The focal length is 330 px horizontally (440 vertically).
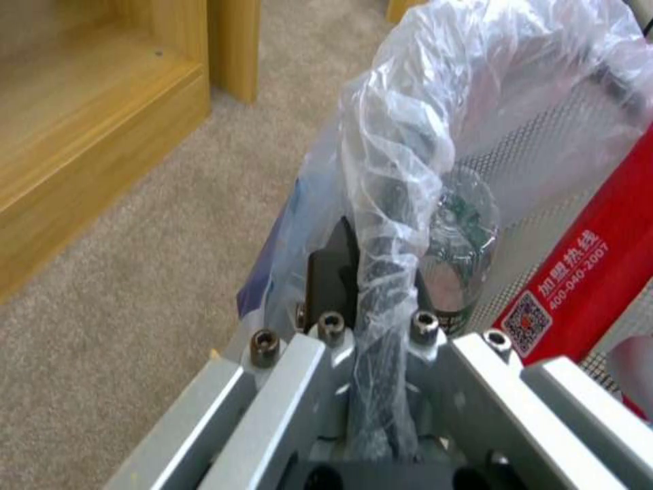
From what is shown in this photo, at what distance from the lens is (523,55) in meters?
0.13

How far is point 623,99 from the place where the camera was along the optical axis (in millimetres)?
146

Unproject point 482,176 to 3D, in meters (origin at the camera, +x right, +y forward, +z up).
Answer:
(0.089, 0.187, 0.030)

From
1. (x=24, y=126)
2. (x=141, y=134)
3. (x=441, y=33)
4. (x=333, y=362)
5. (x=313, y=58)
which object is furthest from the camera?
(x=313, y=58)

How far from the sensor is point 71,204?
0.45m

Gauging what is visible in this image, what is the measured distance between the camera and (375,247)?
10.5 centimetres

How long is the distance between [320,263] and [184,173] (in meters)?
0.61

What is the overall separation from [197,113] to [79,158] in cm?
26.5

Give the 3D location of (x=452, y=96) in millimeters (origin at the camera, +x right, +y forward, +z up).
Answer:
(45, 118, 40)

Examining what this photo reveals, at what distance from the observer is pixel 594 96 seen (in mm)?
149

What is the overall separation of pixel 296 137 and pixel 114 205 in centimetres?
43.3

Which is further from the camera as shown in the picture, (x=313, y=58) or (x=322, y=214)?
(x=313, y=58)

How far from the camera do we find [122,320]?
462 millimetres

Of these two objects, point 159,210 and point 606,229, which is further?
point 159,210

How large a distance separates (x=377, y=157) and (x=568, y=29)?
92 millimetres

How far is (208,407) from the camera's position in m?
0.08

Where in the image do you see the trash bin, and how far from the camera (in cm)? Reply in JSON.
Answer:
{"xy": [407, 137], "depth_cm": 11.1}

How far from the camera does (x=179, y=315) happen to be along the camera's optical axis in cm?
51.1
